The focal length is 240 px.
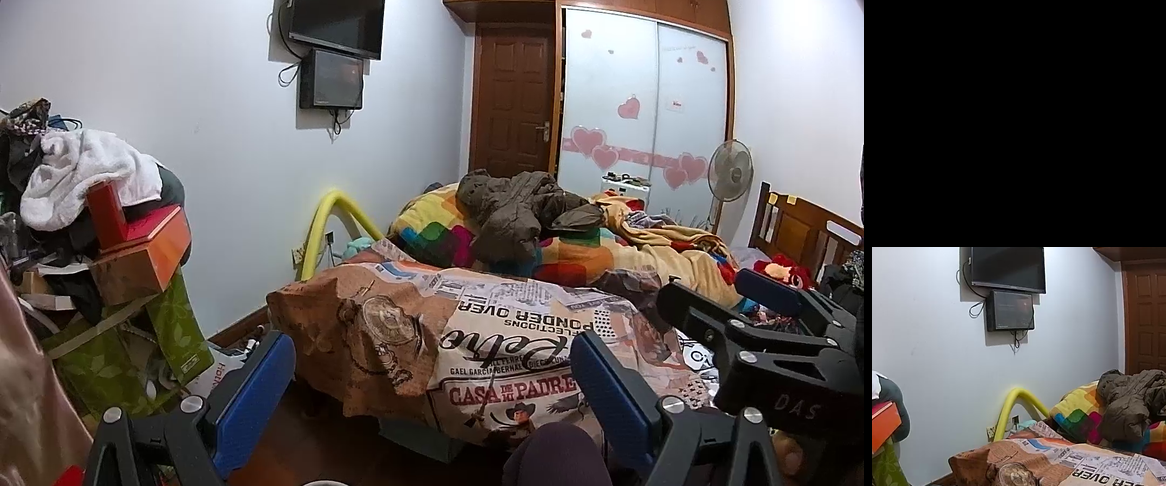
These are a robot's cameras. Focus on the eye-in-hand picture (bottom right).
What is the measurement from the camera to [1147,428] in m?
0.81

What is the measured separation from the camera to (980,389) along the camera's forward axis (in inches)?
63.46

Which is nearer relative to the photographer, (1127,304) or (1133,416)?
(1133,416)

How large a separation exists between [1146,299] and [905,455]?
3.21 m

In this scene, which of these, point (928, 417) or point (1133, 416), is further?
point (928, 417)

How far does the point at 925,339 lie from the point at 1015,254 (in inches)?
36.00

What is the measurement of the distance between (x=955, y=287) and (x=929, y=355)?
47.6cm

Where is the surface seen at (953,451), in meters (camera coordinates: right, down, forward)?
(-0.448, 0.537, 1.452)

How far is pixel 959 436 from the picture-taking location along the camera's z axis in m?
1.49

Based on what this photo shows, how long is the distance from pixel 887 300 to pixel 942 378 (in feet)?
1.94

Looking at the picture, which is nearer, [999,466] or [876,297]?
[999,466]

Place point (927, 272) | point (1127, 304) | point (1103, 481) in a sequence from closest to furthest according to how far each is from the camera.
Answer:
point (1103, 481) < point (927, 272) < point (1127, 304)

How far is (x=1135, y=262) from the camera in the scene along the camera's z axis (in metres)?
2.84

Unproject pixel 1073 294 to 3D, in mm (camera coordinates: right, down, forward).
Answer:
(539, -771, 2342)

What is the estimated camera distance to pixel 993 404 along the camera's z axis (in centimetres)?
168.7

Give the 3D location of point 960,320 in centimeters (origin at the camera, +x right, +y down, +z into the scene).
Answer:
(-37.9, -31.3, 149.0)

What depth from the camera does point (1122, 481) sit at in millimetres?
588

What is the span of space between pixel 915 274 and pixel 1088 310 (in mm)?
1899

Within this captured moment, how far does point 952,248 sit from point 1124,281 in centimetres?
251.3

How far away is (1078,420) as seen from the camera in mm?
1111

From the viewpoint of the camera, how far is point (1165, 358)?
270.2cm

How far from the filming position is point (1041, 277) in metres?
1.87

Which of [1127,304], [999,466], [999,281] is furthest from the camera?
[1127,304]
